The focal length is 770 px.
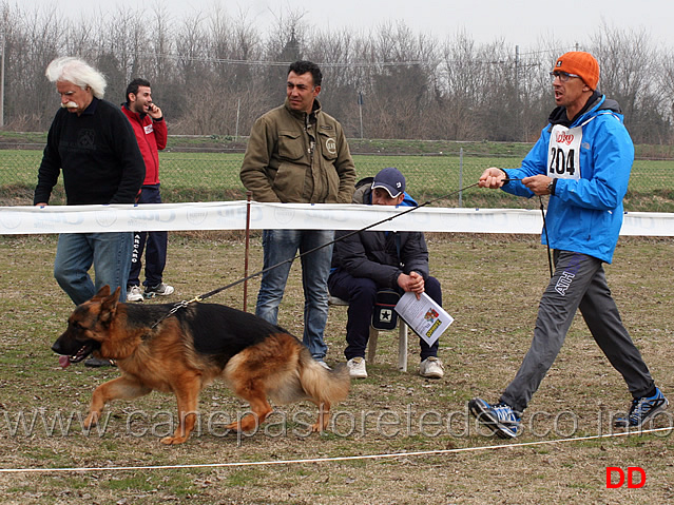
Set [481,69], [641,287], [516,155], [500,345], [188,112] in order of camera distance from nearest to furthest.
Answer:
[500,345]
[641,287]
[516,155]
[188,112]
[481,69]

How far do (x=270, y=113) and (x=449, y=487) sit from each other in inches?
125

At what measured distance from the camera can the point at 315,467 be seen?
3.86m

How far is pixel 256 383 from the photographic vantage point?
439 centimetres

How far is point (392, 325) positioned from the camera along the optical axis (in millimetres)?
5785

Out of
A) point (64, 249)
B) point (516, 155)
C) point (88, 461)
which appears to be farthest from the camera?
point (516, 155)

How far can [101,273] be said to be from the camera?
575 centimetres

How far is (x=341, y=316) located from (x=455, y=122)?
123 feet

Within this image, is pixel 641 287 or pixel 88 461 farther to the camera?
pixel 641 287

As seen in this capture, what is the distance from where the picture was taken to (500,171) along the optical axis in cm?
476

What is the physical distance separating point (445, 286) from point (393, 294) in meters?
4.37

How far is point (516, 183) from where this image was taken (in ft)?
15.7

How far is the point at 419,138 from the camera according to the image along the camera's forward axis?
136 feet

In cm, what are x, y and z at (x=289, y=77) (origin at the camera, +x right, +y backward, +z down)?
(-35, -566, -129)

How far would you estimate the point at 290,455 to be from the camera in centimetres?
409

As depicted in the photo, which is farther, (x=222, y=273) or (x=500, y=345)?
(x=222, y=273)

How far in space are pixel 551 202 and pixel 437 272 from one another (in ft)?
21.4

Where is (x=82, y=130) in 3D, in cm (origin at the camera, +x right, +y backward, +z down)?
(-187, -566, -90)

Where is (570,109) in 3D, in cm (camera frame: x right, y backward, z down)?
(138, -456, -85)

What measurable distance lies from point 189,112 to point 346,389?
36.9m

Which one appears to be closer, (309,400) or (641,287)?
(309,400)

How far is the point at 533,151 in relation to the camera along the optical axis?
4948mm

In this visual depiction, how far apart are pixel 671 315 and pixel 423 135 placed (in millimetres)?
34673
